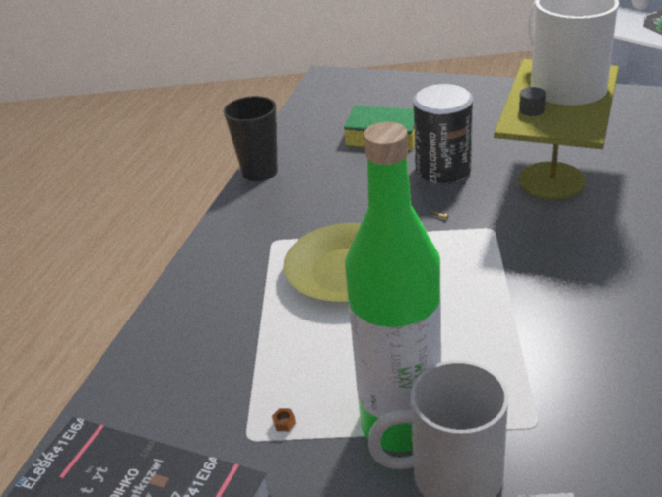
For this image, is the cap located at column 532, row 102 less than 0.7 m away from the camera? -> nope
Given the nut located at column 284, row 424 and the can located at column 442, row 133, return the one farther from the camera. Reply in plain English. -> I'd go with the can.
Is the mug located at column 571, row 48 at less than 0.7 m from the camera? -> nope
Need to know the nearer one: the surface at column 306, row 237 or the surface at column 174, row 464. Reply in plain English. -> The surface at column 174, row 464 is closer.
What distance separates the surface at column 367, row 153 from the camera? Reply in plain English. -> About 0.585 m from the camera.
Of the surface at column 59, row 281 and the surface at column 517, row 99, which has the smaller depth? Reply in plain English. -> It looks like the surface at column 517, row 99 is nearer.
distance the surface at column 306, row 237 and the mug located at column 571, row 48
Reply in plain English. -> Roughly 0.368 m.
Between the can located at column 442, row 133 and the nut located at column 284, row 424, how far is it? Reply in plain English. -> Just about 0.438 m.
